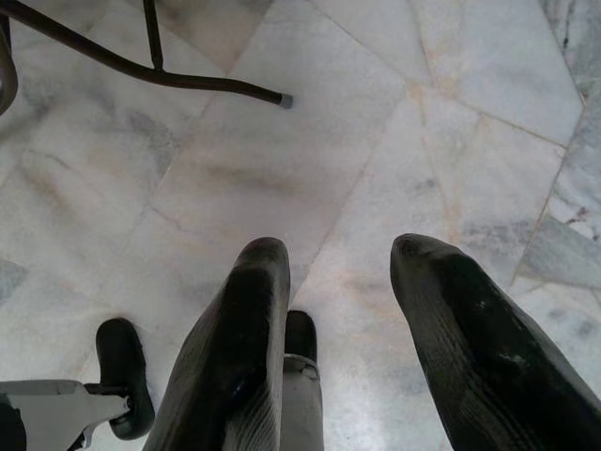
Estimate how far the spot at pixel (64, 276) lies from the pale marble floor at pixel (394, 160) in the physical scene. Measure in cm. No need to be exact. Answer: About 64 cm
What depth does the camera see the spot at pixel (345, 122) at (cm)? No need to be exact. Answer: About 71 cm
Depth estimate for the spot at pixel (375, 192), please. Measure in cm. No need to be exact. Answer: About 69 cm
